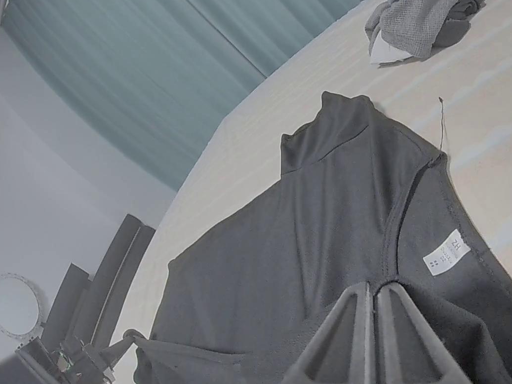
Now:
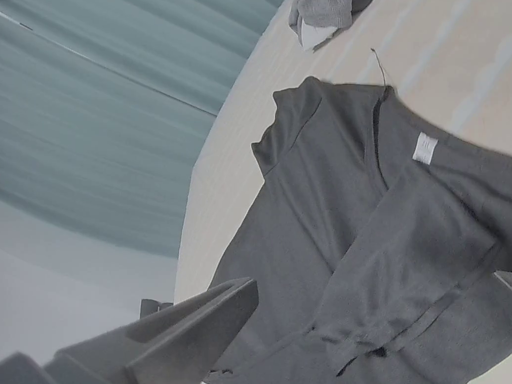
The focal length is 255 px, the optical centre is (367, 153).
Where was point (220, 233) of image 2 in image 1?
[221, 200]
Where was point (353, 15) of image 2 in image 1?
[433, 49]
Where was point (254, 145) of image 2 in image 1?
[284, 137]
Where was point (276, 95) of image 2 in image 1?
[325, 95]
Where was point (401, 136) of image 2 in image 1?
[434, 218]
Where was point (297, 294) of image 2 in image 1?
[265, 314]
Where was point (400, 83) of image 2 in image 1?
[456, 156]
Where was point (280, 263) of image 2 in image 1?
[261, 272]
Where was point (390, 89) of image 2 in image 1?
[443, 158]
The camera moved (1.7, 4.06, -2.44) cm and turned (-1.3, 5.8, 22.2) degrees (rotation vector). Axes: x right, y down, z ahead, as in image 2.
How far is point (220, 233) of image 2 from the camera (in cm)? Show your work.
In image 1: (221, 200)
Lens distortion: too large to triangulate
Estimated depth ≈ 51.1 cm
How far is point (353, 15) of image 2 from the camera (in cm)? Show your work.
In image 1: (433, 49)
Lens distortion: too large to triangulate
Estimated depth ≈ 38.2 cm
